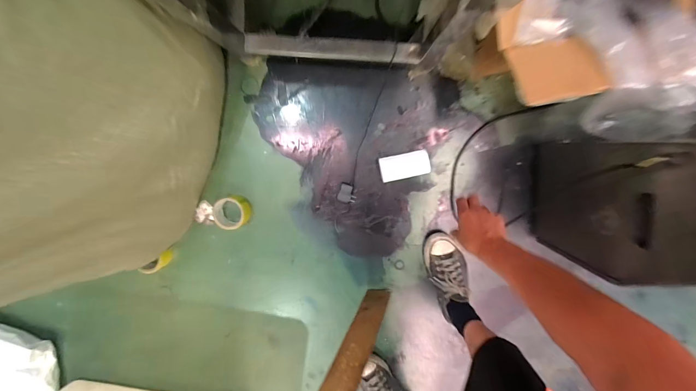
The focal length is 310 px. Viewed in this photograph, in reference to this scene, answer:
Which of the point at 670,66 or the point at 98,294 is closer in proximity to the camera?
the point at 670,66

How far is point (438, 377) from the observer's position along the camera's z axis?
3.259 feet

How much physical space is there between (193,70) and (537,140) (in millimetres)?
841

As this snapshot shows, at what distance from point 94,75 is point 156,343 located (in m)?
0.854

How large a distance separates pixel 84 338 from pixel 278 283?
0.629m

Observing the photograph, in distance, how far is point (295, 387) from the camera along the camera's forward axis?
100.5cm

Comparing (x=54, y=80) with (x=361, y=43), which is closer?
(x=54, y=80)

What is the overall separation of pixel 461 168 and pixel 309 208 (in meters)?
0.453

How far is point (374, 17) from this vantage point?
81.9 cm

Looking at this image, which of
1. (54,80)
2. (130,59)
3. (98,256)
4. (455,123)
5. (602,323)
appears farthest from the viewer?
(455,123)

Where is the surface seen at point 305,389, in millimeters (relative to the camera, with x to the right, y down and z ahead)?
(-135, 619, 1001)

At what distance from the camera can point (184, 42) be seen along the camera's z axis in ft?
1.969

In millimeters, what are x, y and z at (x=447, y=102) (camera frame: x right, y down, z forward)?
(269, -252, 845)

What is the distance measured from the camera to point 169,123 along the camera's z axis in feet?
2.140

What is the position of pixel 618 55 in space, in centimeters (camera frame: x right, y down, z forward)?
(43.2, -22.4, 50.1)

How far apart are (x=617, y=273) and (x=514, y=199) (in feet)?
0.912

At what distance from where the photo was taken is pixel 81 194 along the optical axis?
619 millimetres

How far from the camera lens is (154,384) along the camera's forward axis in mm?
1011

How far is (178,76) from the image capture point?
618 millimetres

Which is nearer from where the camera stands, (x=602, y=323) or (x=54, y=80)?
(x=602, y=323)

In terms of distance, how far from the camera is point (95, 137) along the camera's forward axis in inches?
21.99

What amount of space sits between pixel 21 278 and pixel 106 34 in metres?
0.452

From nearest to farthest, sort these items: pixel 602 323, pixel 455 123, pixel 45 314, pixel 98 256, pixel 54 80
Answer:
pixel 602 323
pixel 54 80
pixel 98 256
pixel 455 123
pixel 45 314
